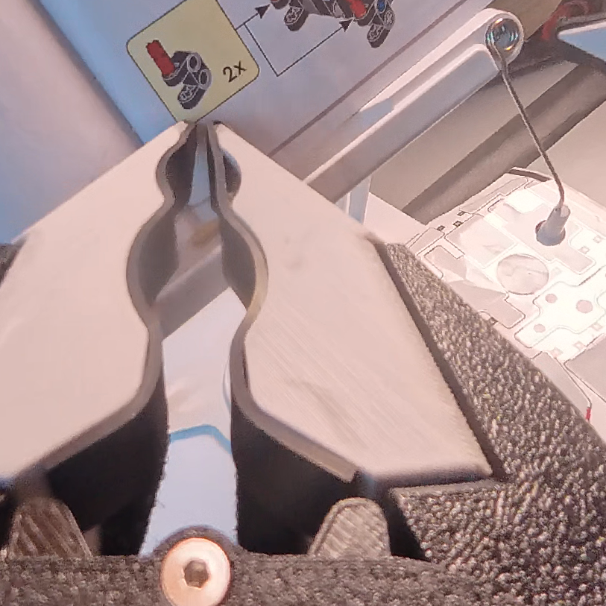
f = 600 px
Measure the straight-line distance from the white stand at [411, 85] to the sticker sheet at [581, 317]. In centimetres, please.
17.3 centimetres
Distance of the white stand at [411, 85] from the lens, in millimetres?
164 millimetres
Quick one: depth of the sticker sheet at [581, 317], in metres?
0.297 metres
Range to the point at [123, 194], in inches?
4.1 inches
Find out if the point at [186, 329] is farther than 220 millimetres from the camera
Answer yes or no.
yes
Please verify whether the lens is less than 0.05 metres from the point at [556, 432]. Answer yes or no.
no
